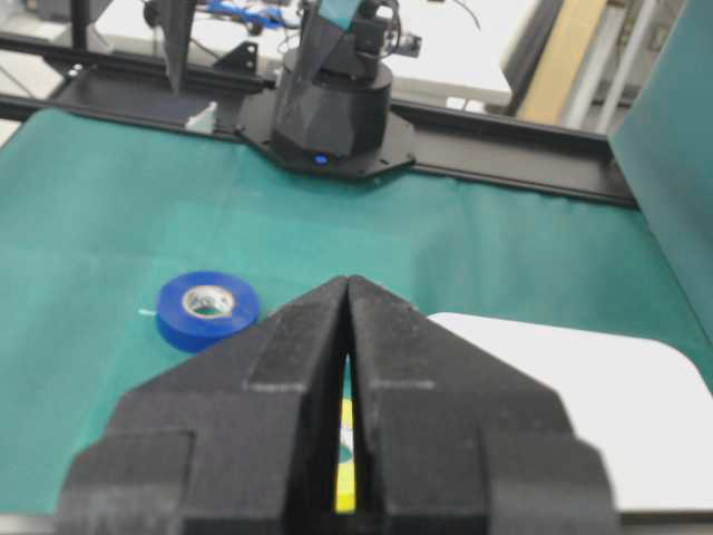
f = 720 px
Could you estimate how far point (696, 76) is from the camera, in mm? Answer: 777
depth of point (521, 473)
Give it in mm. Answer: 66
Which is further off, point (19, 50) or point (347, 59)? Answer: point (19, 50)
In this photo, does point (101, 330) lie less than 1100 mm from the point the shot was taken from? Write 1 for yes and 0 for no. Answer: 1
